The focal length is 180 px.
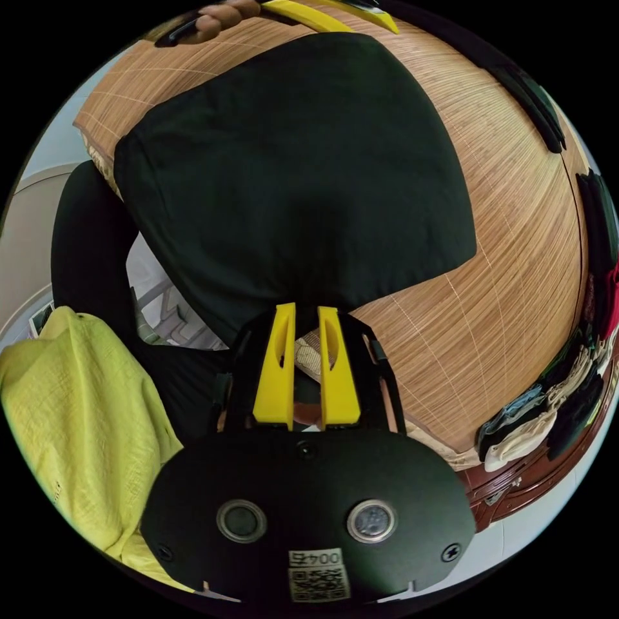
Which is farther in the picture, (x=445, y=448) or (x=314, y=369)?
(x=445, y=448)

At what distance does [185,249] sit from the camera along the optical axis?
153 millimetres

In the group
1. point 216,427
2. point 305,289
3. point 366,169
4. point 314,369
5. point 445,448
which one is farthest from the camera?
point 445,448

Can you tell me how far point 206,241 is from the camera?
0.496 ft

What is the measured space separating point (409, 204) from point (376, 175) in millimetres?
37

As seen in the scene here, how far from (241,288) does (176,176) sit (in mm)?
140

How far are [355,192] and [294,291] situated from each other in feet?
0.347

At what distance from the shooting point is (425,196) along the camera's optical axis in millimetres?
115

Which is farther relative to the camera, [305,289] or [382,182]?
[305,289]

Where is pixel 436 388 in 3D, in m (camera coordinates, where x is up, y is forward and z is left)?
(-0.140, 0.275, -0.245)

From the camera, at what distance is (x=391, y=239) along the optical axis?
0.451ft

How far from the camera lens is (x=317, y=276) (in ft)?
0.535

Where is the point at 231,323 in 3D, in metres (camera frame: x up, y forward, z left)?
(-0.010, 0.197, 0.091)

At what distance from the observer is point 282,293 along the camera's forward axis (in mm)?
176

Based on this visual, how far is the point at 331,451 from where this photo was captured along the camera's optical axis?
0.143ft

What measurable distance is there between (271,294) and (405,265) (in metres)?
0.131

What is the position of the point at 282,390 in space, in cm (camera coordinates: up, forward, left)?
(-3.1, 6.8, 1.1)

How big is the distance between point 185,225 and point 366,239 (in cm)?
17.6

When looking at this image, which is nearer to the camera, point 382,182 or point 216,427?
point 216,427

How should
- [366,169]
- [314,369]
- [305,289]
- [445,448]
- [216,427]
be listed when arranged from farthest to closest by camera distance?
[445,448] → [314,369] → [305,289] → [366,169] → [216,427]

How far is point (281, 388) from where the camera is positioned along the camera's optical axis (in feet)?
0.227

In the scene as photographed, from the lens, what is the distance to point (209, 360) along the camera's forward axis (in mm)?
354

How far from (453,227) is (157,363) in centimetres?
54.5
